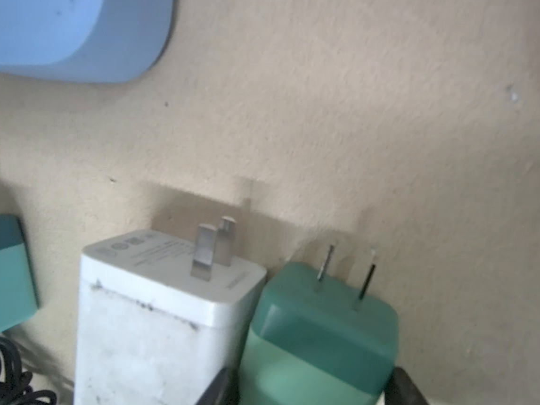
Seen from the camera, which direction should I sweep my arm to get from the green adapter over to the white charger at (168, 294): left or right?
left
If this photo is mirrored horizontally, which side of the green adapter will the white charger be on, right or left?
right
